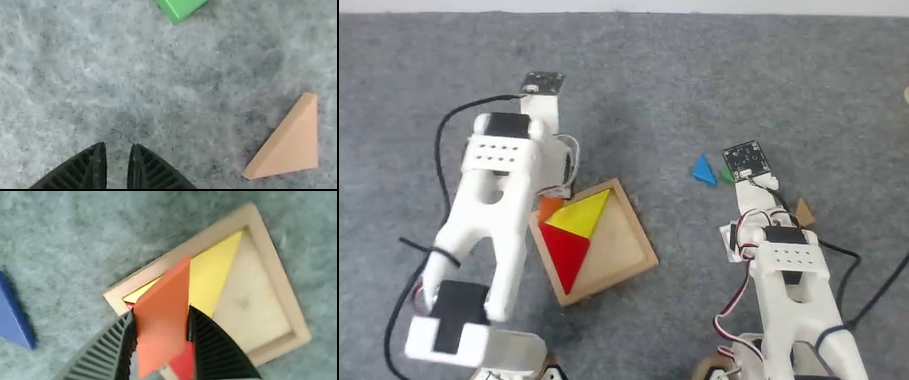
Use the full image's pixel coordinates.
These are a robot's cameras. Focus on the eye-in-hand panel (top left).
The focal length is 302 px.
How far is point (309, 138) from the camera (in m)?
0.14
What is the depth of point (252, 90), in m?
0.14
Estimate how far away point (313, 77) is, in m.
0.14
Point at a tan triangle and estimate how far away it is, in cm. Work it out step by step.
Location: (286, 141)
Opposite edges: (273, 130), (317, 165)
Apparent size = √((317 − 273)² + (165 − 130)²) = 56 px
True size ≈ 2.5 cm
Depth = focal length × true size ÷ apparent size = 302 × 2.5 ÷ 56 = 13.5 cm
